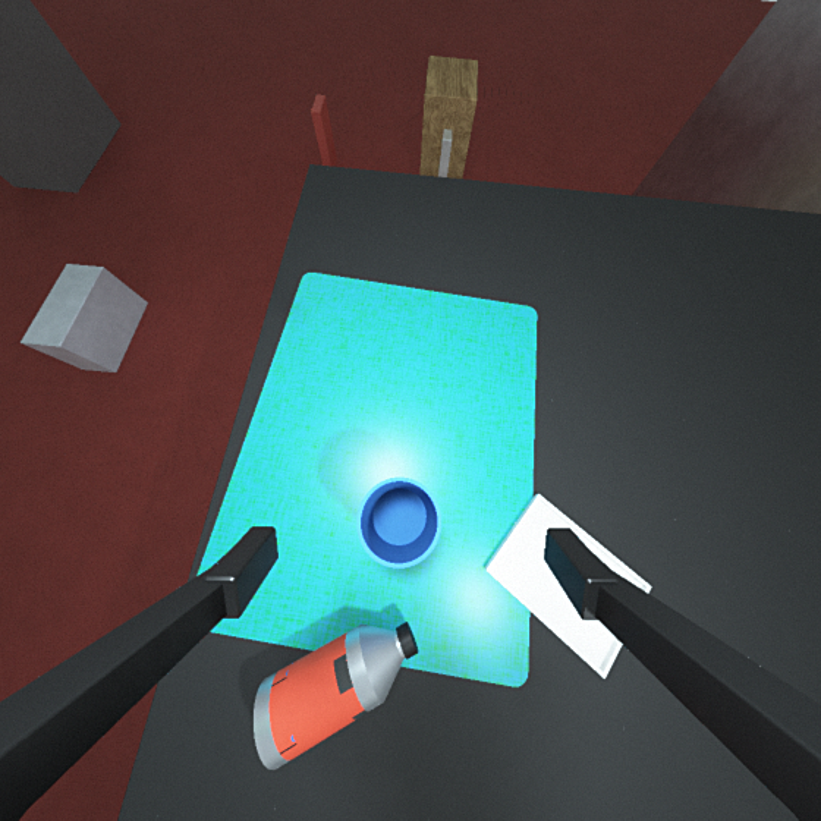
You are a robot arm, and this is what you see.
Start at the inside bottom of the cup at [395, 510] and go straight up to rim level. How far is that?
118 millimetres.

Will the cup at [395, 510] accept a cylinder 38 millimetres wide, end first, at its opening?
Yes.

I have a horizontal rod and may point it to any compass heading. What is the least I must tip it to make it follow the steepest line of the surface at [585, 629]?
0°.

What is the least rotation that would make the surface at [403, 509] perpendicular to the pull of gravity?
0°.

